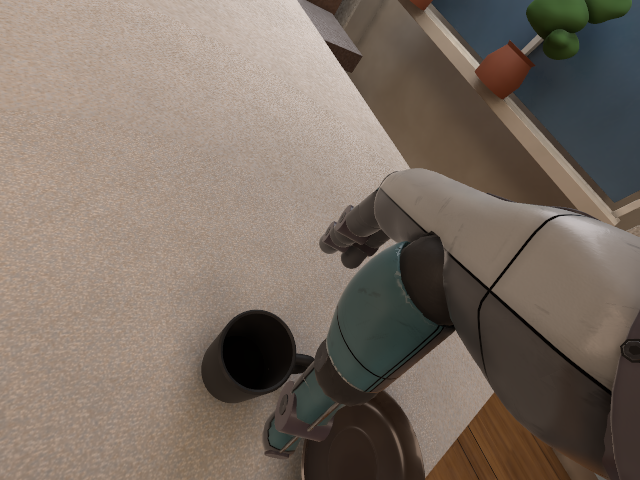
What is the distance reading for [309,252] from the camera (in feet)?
1.55

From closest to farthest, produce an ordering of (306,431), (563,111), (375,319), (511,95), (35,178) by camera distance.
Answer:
(375,319) → (306,431) → (35,178) → (563,111) → (511,95)

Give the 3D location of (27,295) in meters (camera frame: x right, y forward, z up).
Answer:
(-0.264, 0.266, -0.050)

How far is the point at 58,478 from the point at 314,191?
0.47m

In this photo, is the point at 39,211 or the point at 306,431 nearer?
the point at 306,431

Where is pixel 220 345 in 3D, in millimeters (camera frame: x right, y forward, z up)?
(-86, 256, -92)

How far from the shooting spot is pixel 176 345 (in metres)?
0.31

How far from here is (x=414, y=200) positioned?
11.5cm

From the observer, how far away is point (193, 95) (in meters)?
0.52

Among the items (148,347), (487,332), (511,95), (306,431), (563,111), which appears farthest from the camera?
(511,95)

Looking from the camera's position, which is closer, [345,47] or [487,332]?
[487,332]

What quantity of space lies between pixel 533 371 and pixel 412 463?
1.227 ft

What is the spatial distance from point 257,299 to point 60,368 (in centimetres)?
19.4

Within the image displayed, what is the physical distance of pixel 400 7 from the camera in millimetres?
2222

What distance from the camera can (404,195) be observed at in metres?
0.12

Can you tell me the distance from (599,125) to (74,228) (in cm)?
186.6

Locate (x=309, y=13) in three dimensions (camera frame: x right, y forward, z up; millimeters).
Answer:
(-63, 1765, 1354)

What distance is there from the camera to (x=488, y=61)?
1336 mm

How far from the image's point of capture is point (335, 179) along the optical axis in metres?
0.62

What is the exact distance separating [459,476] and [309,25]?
1.94 metres

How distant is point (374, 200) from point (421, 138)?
2311mm

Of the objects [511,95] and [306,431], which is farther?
[511,95]

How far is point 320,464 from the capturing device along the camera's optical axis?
309 millimetres
